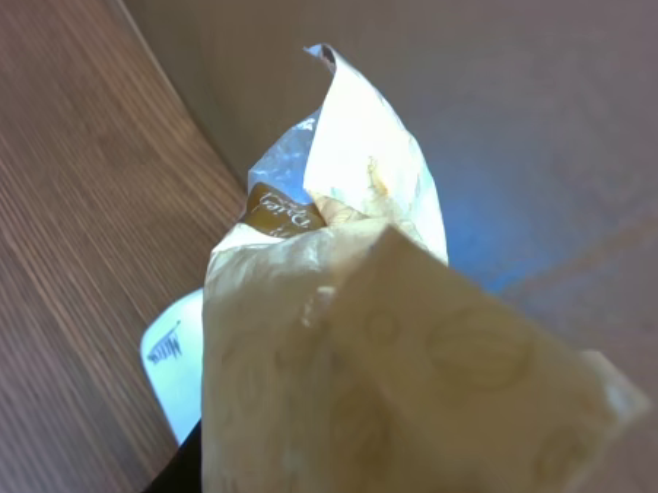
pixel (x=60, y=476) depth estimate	24.3 cm.
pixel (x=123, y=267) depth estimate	30.9 cm.
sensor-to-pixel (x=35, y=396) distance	25.6 cm.
